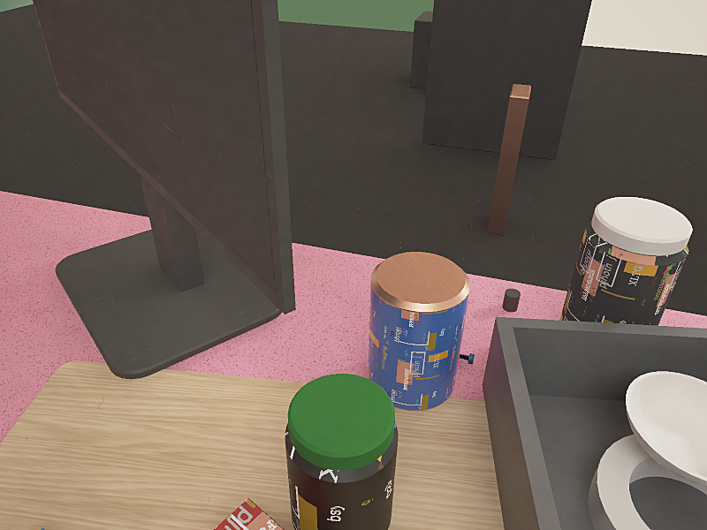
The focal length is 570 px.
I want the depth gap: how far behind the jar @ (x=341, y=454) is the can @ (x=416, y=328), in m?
Approximately 0.104m.

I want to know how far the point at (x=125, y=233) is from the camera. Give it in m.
Approximately 0.679m.

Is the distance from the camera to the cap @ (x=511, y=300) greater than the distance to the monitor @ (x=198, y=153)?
Yes.

